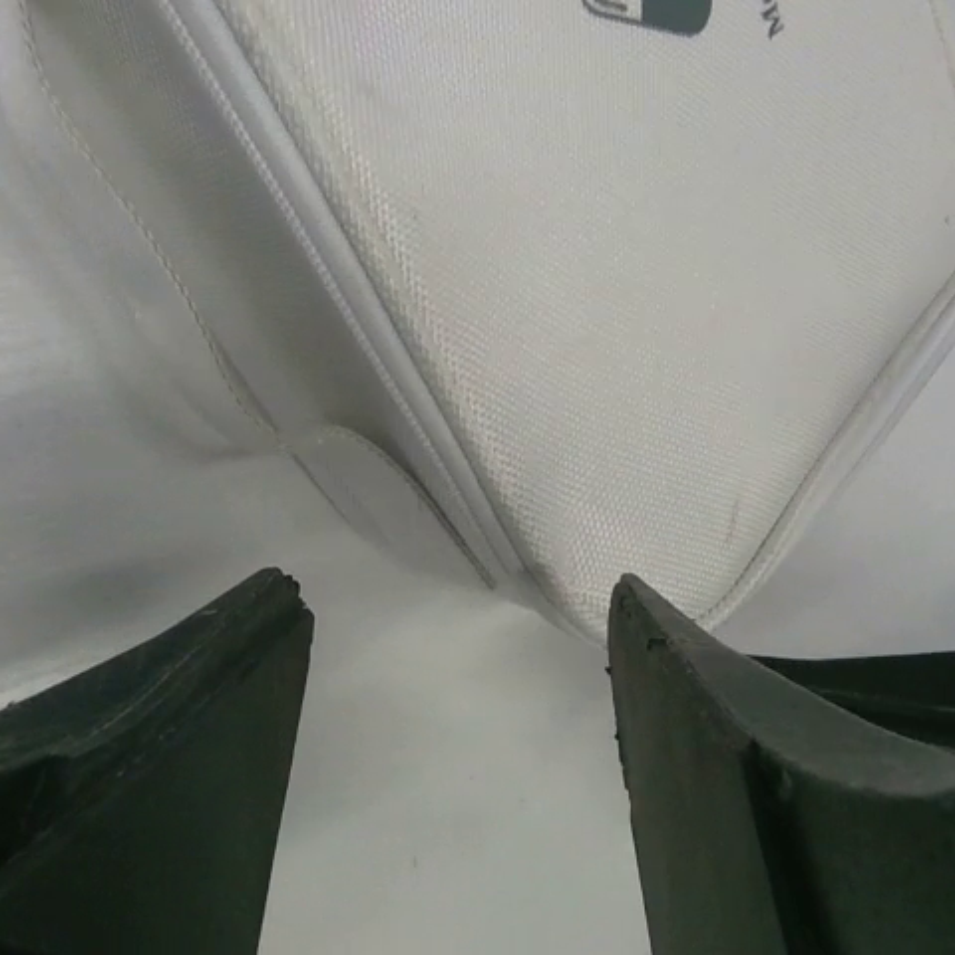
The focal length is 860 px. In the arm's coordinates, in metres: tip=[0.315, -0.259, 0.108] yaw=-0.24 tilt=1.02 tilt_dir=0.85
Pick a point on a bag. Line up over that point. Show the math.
Bag: pixel (536, 253)
Spot straight below the gripper: (234, 536)
Gap right in the picture: about 0.025 m
Gap up in the picture: about 0.060 m
Picture right, in the arm's axes = (cos(yaw), sin(yaw)) = (cos(-0.24), sin(-0.24)) = (0.971, -0.238)
Picture up, in the arm's axes = (-sin(yaw), cos(yaw)) = (0.238, 0.971)
Move = gap right * picture right + gap up * picture up = 0.025 * (0.971, -0.238) + 0.060 * (0.238, 0.971) = (0.039, 0.052) m
Target = tip + move = (0.315, -0.259) + (0.039, 0.052) = (0.354, -0.207) m
Length of the move = sqrt(0.039^2 + 0.052^2) = 0.065 m
Lined up before moving (within 0.02 m)? 0.065 >= 0.02, so no
